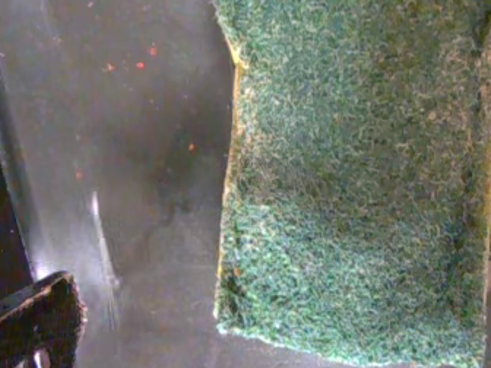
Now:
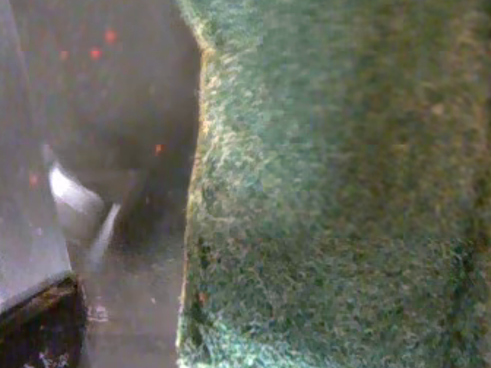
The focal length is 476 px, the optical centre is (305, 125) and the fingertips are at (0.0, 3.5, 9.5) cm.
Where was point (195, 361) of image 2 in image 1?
[231, 326]
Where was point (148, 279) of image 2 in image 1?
[170, 270]
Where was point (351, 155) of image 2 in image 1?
[362, 153]
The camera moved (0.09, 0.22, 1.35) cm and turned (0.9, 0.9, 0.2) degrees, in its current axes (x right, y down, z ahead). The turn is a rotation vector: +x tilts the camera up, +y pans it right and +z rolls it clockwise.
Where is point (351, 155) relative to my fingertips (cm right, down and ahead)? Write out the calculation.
Match in image 1: (362, 153)
Lens distortion: small
Corrected for the turn = (362, 153) rotated by (-0.9, -0.9, -0.2) degrees = (355, 160)
Disparity in y = 160 - 155 = 5 px, too small to triangulate
Depth by eye ≈ 6.6 cm
Right of the camera = (x - centre x) × depth / focal length = (351 - 305) × 6.6 / 476 = 0.6 cm
Down from the camera = (y - centre y) × depth / focal length = (155 - 125) × 6.6 / 476 = 0.4 cm
Offset = (right, down, depth) - fingertips = (0.6, 0.4, 6.6) - (0.0, 3.5, 9.5) = (0.6, -3.1, -2.9) cm
Between the fingers? no
